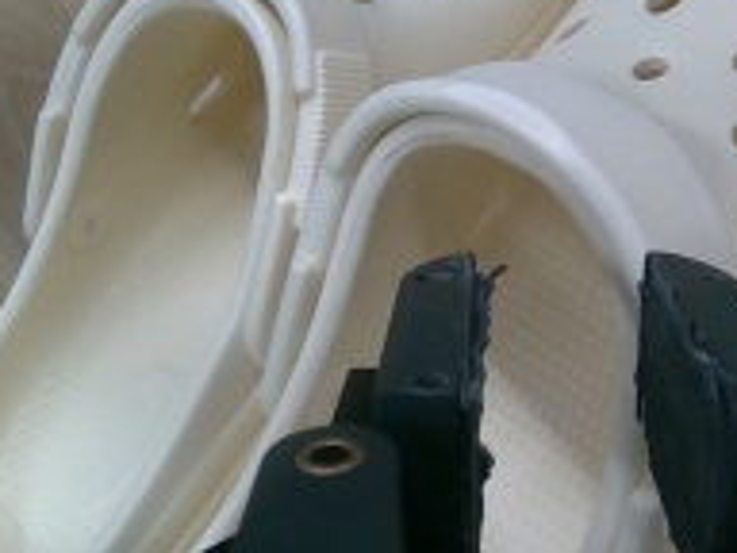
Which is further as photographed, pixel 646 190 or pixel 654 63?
pixel 654 63

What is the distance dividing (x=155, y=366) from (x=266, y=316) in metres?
0.07

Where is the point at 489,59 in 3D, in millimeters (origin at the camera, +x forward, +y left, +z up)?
(211, -31, 55)

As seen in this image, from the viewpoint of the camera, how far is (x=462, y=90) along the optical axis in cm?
12.9

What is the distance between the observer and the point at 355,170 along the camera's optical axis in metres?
0.15

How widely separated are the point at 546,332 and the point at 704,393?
0.471 feet

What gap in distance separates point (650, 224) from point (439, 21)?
11.9cm

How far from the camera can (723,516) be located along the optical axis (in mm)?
70

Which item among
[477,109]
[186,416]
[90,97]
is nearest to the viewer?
[477,109]

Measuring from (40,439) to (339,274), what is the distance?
11.5 centimetres

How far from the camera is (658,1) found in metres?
0.18

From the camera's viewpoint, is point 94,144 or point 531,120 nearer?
point 531,120

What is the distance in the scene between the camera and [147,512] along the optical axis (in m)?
0.20

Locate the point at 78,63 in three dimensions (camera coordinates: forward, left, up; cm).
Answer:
(21.4, 6.9, 5.1)

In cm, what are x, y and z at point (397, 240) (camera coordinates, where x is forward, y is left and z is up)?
(17.0, -0.6, 0.7)

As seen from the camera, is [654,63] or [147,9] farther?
[147,9]

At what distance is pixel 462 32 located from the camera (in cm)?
20.7

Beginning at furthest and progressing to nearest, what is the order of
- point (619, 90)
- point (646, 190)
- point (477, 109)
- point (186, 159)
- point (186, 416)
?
point (186, 159) > point (186, 416) > point (619, 90) > point (477, 109) > point (646, 190)

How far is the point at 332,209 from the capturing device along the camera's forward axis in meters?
0.16

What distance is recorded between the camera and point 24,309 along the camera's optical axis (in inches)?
9.11

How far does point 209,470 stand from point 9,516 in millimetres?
66

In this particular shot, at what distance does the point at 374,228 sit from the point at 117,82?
93 mm

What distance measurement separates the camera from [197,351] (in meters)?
0.23
